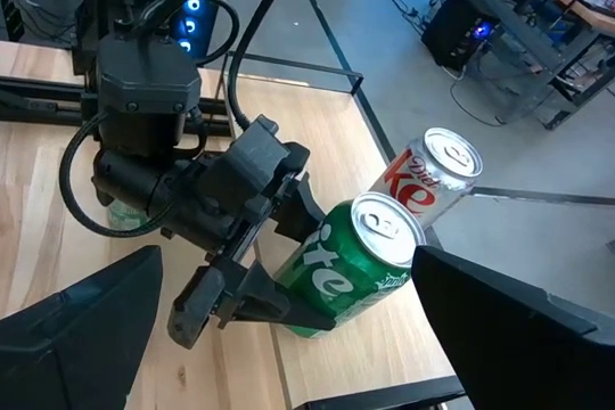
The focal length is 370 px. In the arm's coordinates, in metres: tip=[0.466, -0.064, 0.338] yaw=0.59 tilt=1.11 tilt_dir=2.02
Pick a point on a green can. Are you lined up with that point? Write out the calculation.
Green can: pixel (349, 267)
Where the gripper would land if it went straight down: below the image
Gap right in the image ≈ 0.065 m
Gap up in the image ≈ 0.060 m
Image right, in the arm's axes = (cos(yaw), sin(yaw)) = (cos(0.59), sin(0.59)) = (0.831, 0.556)
Image up, in the arm's axes = (-sin(yaw), cos(yaw)) = (-0.556, 0.831)
Move = gap right × image right + gap up × image up = 0.065 × (0.831, 0.556) + 0.060 × (-0.556, 0.831) = (0.021, 0.086) m
Target = tip + move = (0.466, -0.064) + (0.021, 0.086) = (0.487, 0.022) m
Distance to move = √(0.021² + 0.086²) = 0.089 m
Lined up (within 0.02 m)? 0.089 ≥ 0.02, so no
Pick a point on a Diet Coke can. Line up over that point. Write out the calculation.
Diet Coke can: pixel (429, 175)
Where the gripper would land if it went straight down: below the image
Gap right in the image ≈ 0.150 m
Gap up in the image ≈ 0.156 m
Image right, in the arm's axes = (cos(yaw), sin(yaw)) = (cos(0.59), sin(0.59)) = (0.831, 0.556)
Image up, in the arm's axes = (-sin(yaw), cos(yaw)) = (-0.556, 0.831)
Move = gap right × image right + gap up × image up = 0.150 × (0.831, 0.556) + 0.156 × (-0.556, 0.831) = (0.038, 0.213) m
Target = tip + move = (0.466, -0.064) + (0.038, 0.213) = (0.504, 0.149) m
Distance to move = √(0.038² + 0.213²) = 0.216 m
Lined up to begin with (within 0.02 m)? 0.216 ≥ 0.02, so no
